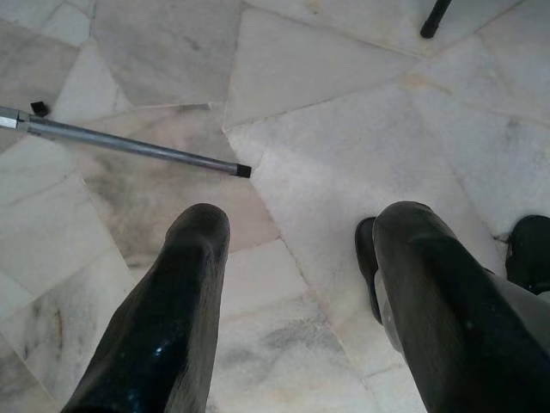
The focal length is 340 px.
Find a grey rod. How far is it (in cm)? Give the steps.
Location: (109, 141)
Edge pixels: (26, 123), (240, 173)
Size in pixels = sqrt((240 - 26)^2 + (173 - 123)^2) = 220 px
True size ≈ 31.1 cm
Depth = focal length * true size / size in pixels = 340 * 31.1 / 220 = 48.1 cm
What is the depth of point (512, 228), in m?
0.570
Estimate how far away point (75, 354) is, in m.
0.674
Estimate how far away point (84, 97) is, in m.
0.655
